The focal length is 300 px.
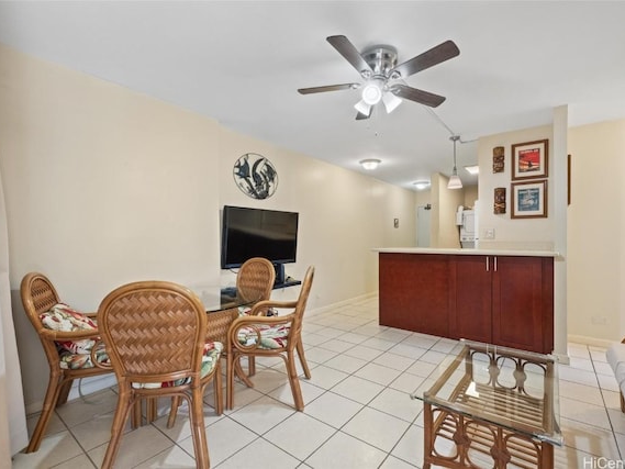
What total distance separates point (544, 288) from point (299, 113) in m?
2.89

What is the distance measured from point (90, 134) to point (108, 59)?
0.56 m

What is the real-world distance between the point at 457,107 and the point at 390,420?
2.70 meters

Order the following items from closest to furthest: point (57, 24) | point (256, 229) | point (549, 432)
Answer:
point (549, 432) → point (57, 24) → point (256, 229)

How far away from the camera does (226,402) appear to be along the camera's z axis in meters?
2.06

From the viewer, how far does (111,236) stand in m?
2.43

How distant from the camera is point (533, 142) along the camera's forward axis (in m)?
3.27

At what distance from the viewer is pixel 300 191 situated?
14.2 feet

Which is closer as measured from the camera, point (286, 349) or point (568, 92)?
point (286, 349)

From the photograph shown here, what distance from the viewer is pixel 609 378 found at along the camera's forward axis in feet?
7.77

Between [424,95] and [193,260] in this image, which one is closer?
[424,95]

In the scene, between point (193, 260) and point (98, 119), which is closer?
point (98, 119)

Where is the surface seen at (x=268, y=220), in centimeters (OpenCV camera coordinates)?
(-53, -17, 369)

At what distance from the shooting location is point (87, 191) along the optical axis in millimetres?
2307

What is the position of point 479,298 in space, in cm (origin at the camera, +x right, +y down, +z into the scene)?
(175, 67, 309)

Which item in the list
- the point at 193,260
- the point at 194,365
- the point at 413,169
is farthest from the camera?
the point at 413,169

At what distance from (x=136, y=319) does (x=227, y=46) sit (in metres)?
1.71

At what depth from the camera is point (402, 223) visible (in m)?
7.03

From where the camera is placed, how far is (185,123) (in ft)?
9.56

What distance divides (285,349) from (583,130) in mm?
3836

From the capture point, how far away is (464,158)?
15.0ft

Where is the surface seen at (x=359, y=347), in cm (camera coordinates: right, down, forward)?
(50, 119, 315)

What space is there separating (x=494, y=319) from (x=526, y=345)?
34 centimetres
